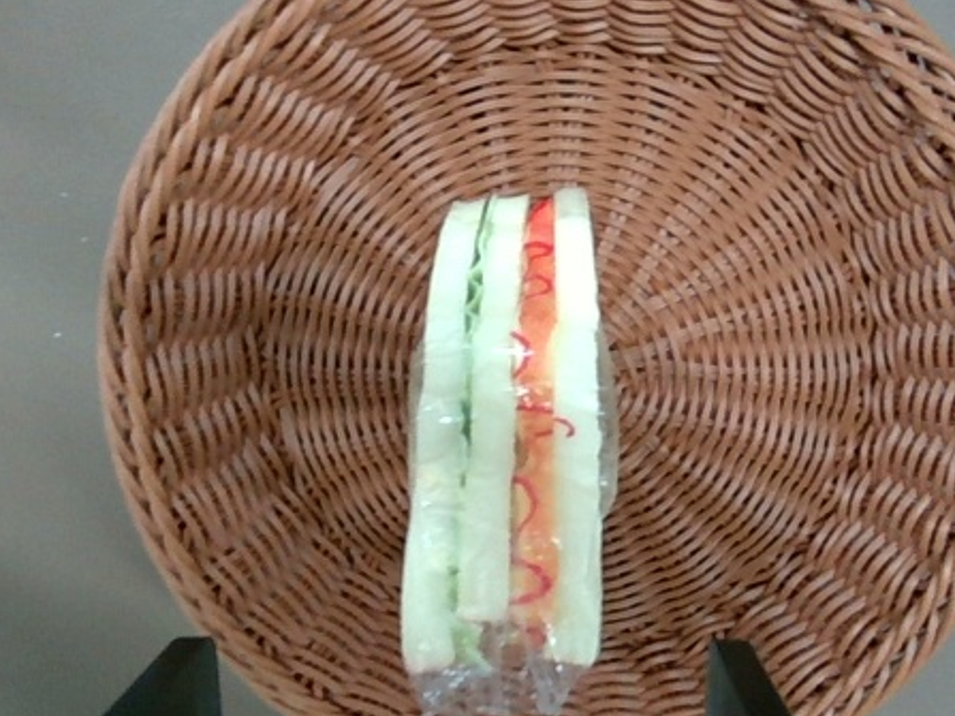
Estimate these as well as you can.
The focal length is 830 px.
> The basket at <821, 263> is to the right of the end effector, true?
Yes
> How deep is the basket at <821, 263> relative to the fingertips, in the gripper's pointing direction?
0.131m
